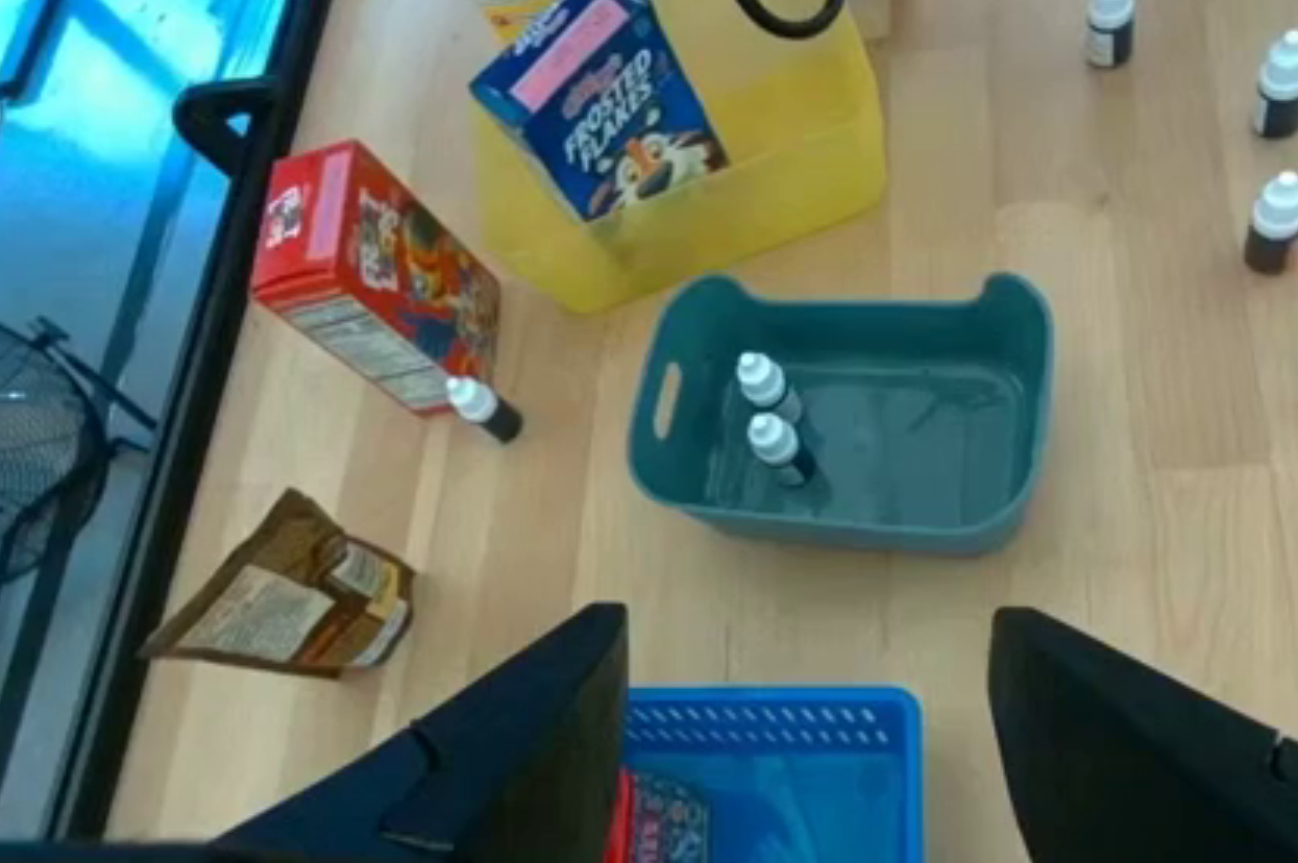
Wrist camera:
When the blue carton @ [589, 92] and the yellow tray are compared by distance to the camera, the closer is the blue carton.
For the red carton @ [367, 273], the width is 8 cm.
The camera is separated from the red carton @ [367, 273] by 42 cm.
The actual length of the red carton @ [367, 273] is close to 11 cm.
